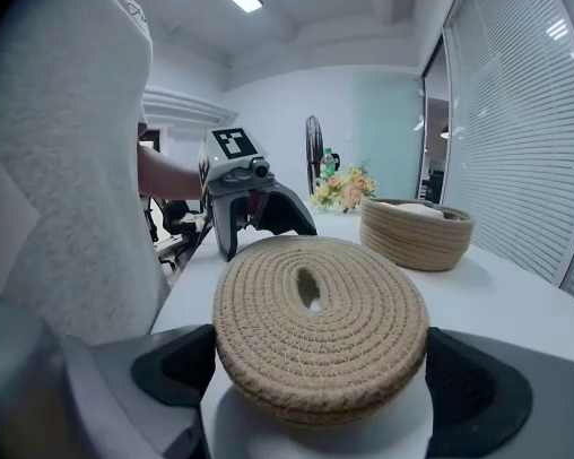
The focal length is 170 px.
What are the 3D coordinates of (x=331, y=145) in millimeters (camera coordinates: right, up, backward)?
(539, 1094, -2048)

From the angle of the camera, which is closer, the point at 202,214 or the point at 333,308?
the point at 333,308

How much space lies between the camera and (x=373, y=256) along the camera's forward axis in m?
0.123

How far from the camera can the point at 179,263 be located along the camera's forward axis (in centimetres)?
193.2

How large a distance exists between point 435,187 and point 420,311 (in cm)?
165.7

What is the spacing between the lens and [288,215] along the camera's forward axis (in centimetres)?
26.7

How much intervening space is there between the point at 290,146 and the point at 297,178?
45.4 centimetres

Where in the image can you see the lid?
(328,340)

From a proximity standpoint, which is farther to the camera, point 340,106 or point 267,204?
point 340,106

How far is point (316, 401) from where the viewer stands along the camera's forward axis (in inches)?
2.11

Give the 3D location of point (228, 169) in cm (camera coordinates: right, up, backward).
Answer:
(-7.7, 7.9, -22.2)

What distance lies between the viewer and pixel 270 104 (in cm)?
225.6

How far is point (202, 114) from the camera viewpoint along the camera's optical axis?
7.656ft

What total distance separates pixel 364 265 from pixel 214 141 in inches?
9.01

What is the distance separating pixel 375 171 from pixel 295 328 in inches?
88.07

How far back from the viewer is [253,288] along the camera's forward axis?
0.380ft

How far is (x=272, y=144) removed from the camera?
2419mm
